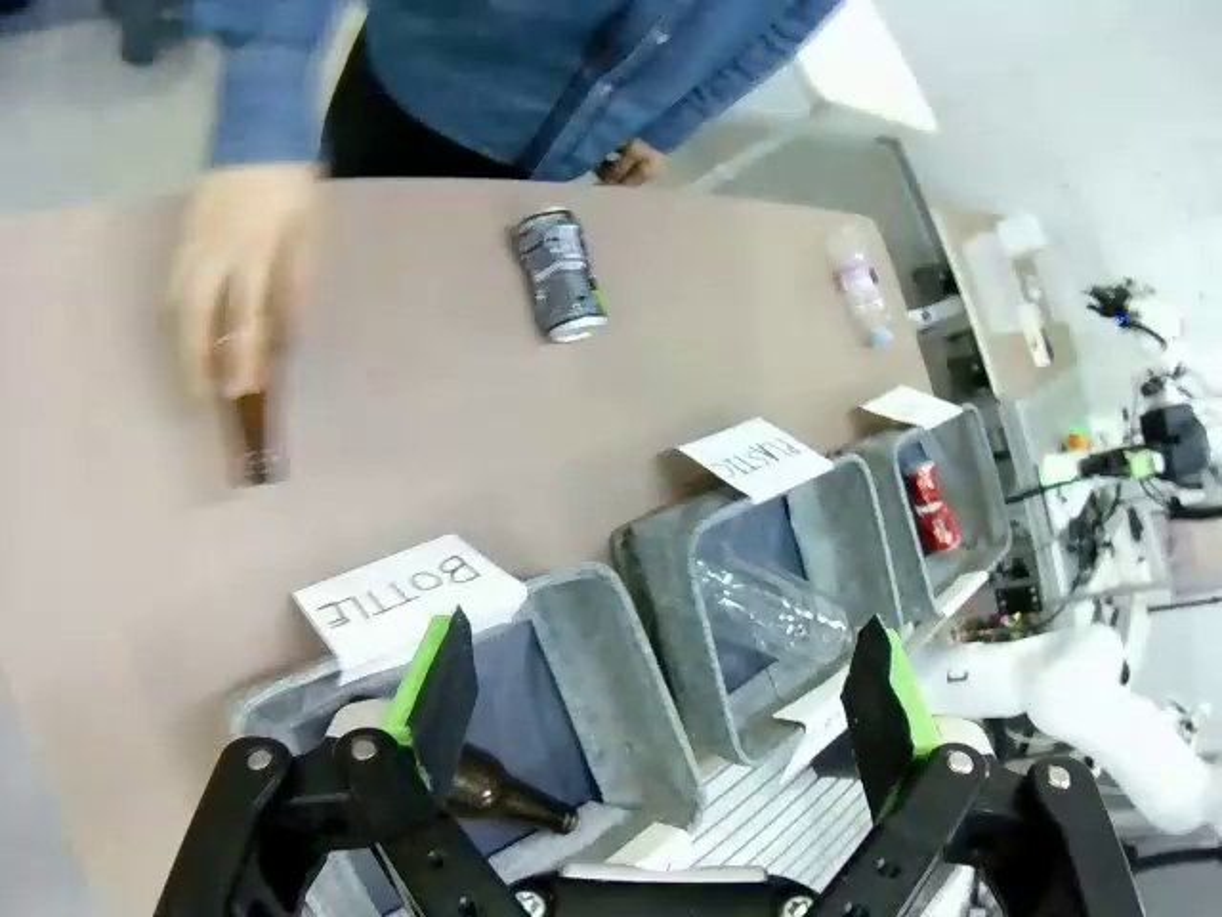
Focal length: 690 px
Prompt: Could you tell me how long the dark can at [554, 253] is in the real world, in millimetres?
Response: 118 millimetres.

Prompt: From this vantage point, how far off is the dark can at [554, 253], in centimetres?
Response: 58.0 centimetres.

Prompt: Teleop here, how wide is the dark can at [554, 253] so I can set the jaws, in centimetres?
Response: 5.4 centimetres.

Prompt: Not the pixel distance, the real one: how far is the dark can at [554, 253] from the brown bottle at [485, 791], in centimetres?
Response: 43.6 centimetres.

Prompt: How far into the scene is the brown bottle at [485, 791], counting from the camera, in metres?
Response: 0.440 metres.

